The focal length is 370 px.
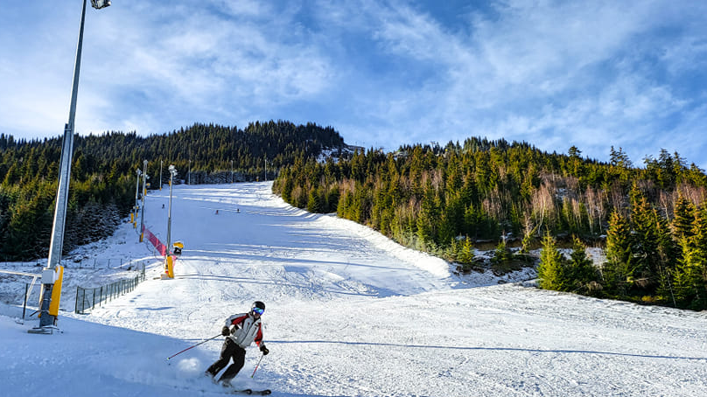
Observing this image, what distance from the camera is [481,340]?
37.3ft

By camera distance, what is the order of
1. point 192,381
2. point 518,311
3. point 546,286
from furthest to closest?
point 546,286 → point 518,311 → point 192,381

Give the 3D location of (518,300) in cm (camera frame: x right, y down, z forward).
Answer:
(995, 618, 2265)

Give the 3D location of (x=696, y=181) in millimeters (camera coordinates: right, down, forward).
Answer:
(68753, -3346, 75793)

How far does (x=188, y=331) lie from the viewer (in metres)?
10.9

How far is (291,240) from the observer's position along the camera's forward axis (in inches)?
1816

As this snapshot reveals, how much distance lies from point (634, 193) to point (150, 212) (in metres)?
75.2

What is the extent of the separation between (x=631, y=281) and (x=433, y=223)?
21.9 m

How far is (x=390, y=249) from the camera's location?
144 feet

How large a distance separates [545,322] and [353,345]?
32.7 feet

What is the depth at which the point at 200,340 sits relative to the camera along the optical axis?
9544mm

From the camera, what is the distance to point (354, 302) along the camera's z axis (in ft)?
67.4

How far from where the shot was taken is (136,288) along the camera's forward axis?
71.6 feet

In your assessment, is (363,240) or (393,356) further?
(363,240)

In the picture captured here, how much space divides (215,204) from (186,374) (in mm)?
76523

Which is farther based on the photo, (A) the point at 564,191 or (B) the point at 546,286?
(A) the point at 564,191

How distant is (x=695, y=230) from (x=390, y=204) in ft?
125

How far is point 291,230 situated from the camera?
54773mm

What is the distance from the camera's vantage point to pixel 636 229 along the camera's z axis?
33.4 metres

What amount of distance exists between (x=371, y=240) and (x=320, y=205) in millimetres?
28982

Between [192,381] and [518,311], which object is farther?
[518,311]

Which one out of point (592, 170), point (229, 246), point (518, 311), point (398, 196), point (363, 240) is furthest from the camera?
point (592, 170)

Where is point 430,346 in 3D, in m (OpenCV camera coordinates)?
(2.12, 4.08, 10.27)
